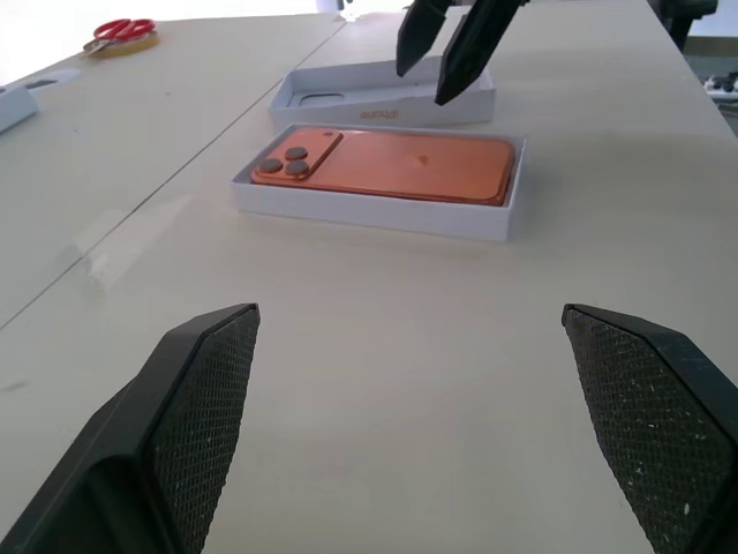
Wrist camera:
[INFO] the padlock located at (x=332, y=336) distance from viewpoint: Not found.
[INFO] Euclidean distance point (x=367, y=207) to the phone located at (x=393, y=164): 1.4 in.
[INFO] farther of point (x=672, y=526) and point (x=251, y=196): Point (x=251, y=196).
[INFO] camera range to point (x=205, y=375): 2.8 in.
